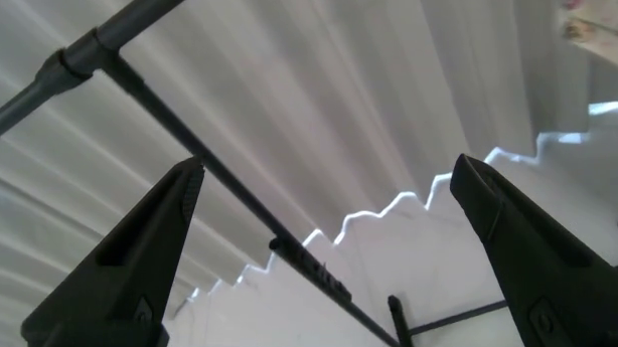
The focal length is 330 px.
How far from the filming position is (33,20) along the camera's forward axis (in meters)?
0.790

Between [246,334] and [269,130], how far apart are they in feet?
2.796

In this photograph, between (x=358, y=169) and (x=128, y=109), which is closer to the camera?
(x=128, y=109)

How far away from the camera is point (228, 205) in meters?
1.298

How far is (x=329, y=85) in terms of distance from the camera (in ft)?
3.330

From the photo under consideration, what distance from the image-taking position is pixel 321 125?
1105mm

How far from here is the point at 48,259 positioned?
127.6cm

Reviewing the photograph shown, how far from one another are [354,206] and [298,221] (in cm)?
24.9

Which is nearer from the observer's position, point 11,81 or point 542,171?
point 11,81

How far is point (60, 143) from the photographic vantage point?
3.256ft

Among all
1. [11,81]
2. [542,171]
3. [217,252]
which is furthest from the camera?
[217,252]

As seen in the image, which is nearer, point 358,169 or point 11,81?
point 11,81

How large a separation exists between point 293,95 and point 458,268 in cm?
79.2

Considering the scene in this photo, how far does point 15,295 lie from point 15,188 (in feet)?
2.313

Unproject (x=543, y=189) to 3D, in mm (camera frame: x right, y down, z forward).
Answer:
(802, 56, 1135)

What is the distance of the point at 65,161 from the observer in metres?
1.029

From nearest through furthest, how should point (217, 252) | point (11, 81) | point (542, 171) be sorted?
point (11, 81) → point (542, 171) → point (217, 252)

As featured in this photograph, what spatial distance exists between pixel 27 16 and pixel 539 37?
4.545ft

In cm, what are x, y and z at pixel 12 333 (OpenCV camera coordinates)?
(-153.6, 82.9, 163.8)

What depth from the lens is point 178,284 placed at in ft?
4.995

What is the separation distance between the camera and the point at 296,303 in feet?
4.310

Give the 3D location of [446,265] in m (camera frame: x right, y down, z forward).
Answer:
(0.471, 0.317, 1.134)

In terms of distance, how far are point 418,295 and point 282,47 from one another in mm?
909
